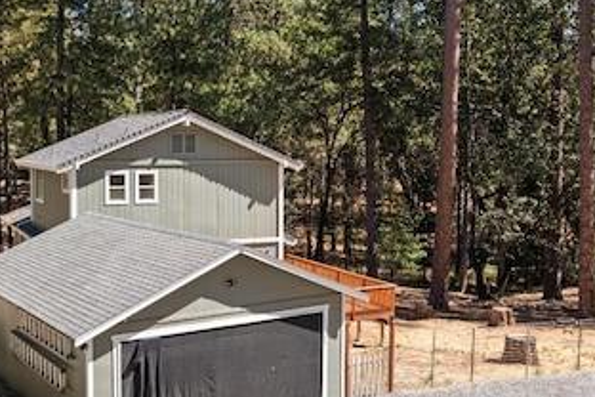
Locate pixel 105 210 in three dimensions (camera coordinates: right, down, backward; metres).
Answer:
(-5.45, 0.35, -22.54)

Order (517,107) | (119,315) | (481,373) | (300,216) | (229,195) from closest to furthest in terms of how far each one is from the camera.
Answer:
(119,315) → (481,373) → (229,195) → (517,107) → (300,216)

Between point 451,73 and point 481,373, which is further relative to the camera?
point 451,73

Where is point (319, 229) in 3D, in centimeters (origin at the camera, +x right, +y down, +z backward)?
(113, 164, -4240)

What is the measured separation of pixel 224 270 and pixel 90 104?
74.2ft

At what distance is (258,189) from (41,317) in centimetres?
1107

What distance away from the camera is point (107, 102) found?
34989mm

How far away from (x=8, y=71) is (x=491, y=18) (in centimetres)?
2178

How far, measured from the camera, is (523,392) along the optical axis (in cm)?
1718

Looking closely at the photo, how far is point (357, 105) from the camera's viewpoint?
3531 cm

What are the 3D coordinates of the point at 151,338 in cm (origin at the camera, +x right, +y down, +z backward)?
(-256, 245, -1401)

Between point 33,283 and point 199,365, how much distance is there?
14.8ft

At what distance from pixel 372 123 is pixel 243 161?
8.66 m

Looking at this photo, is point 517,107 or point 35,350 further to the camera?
point 517,107

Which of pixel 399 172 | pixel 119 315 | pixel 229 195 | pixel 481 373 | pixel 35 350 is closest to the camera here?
pixel 119 315

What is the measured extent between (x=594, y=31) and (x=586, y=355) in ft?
39.5

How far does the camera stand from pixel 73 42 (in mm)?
34082

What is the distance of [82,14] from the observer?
34.1m

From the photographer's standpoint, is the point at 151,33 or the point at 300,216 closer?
the point at 151,33

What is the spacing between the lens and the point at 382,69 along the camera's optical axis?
107 ft

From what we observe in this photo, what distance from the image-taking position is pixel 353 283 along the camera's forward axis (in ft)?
69.6

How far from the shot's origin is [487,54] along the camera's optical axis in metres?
32.6

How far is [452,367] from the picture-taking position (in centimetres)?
1946
